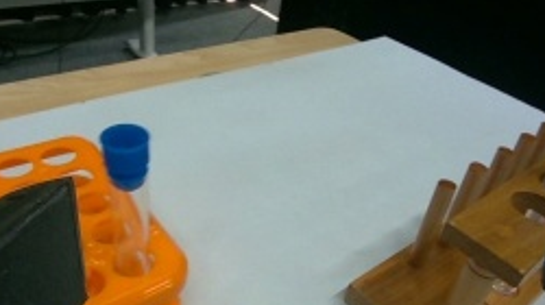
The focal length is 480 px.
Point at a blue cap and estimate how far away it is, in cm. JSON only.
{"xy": [125, 138], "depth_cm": 16.0}
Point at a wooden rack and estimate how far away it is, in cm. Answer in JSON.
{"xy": [485, 293], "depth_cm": 20.8}
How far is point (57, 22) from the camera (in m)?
2.06
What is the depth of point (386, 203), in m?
0.34
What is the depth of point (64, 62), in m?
1.78
